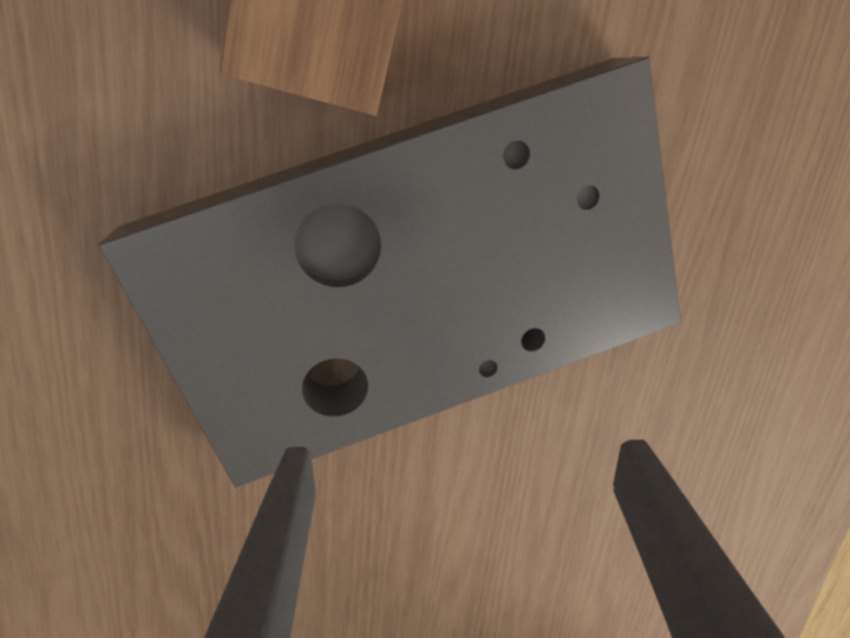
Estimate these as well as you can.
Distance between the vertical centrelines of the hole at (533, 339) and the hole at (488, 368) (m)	0.02
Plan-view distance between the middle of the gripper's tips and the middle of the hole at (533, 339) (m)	0.06
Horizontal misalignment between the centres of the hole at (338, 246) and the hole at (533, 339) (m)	0.09
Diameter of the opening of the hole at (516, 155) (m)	0.01
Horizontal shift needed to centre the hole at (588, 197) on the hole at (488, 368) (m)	0.08
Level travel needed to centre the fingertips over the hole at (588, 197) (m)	0.08
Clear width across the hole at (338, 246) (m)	0.03
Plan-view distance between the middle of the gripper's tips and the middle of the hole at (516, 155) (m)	0.07
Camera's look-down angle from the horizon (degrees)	65
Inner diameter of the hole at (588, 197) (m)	0.01
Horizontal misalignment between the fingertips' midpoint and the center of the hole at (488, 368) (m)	0.05
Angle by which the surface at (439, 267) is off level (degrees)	0
